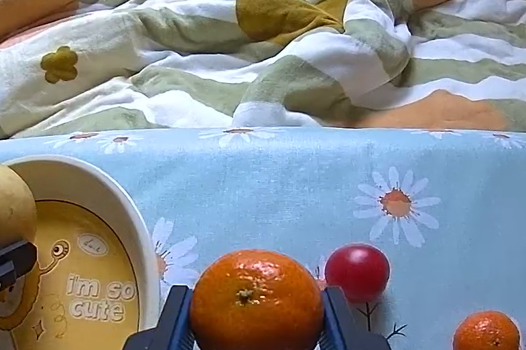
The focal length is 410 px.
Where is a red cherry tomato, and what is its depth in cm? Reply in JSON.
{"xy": [358, 269], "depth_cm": 19.8}
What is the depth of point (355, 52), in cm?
46.7
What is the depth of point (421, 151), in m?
0.259
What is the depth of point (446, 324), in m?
0.199
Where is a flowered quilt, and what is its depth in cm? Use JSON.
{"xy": [220, 9], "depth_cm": 59.2}
